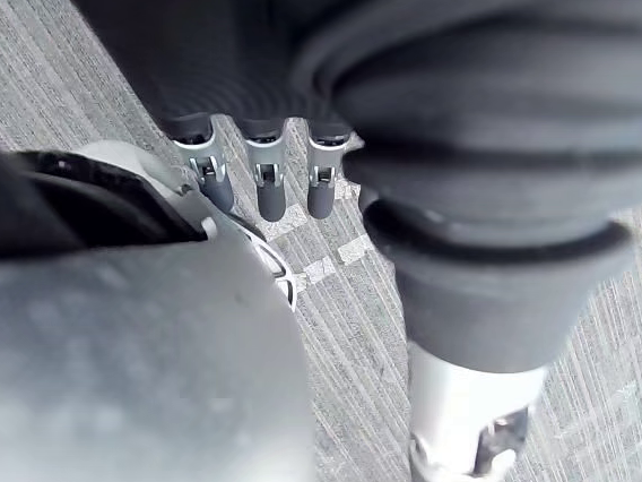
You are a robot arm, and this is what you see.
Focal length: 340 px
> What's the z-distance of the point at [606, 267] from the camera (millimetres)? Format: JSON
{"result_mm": 62}
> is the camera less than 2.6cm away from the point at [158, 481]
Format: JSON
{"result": false}
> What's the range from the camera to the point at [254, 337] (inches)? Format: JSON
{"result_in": 3.9}
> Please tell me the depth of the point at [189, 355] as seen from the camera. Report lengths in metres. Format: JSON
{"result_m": 0.075}
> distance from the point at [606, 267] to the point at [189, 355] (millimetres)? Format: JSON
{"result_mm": 86}
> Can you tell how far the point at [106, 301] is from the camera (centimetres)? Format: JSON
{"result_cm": 6.7}
